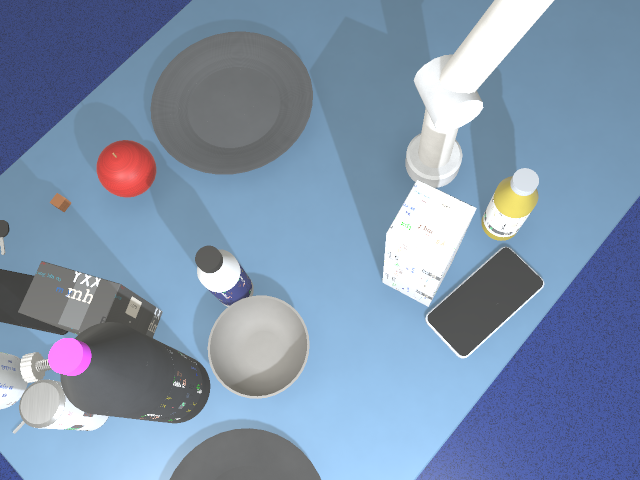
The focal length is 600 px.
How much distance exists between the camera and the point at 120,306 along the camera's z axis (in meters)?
0.701

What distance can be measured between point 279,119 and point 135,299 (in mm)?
351

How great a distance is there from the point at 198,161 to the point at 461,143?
389mm

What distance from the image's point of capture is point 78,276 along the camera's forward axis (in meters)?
0.694

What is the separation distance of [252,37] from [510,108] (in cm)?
41.4

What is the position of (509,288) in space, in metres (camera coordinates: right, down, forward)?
(0.252, 0.065, 0.794)

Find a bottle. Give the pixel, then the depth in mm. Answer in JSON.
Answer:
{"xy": [222, 275], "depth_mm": 708}

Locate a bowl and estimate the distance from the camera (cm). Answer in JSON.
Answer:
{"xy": [258, 347], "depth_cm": 79.8}

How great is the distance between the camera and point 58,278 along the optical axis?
0.695 m

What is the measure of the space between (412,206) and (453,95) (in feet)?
0.448

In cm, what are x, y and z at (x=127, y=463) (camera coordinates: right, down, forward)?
(-24.8, 28.7, 76.7)

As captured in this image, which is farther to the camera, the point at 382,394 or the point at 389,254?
the point at 382,394

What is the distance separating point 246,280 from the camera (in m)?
0.780

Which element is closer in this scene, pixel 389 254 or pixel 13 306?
pixel 389 254

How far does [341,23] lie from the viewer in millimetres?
963

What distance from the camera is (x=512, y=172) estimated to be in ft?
2.809

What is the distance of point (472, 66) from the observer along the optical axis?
2.062ft

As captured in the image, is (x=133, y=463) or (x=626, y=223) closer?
(x=133, y=463)

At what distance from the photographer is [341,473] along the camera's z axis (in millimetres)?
743
